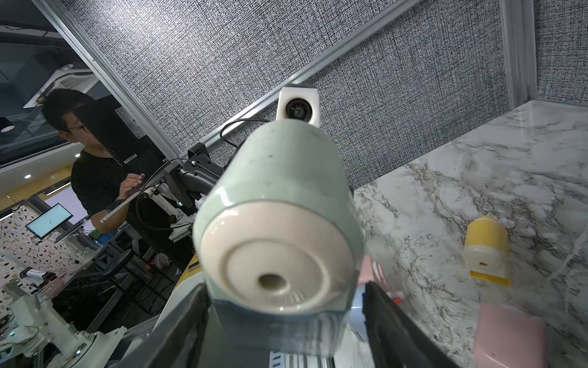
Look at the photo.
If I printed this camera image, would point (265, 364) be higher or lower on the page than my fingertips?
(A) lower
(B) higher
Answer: A
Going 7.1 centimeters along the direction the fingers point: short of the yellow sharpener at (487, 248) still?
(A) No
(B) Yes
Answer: B
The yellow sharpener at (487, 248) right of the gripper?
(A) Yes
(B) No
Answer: A
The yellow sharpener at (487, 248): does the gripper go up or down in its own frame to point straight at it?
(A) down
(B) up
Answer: A
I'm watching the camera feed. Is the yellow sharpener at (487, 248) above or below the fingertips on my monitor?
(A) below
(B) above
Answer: B
